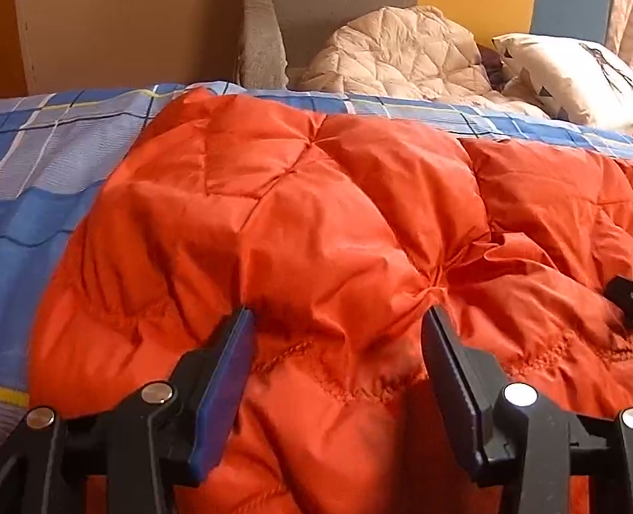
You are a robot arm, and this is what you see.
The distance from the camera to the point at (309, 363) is 4.7 inches.
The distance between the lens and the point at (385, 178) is 6.4 inches.
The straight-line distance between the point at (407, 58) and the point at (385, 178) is 28.4 inches.
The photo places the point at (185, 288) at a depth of 5.0 inches.
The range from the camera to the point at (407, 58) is 29.9 inches.
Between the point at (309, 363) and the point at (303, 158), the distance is 3.3 inches.
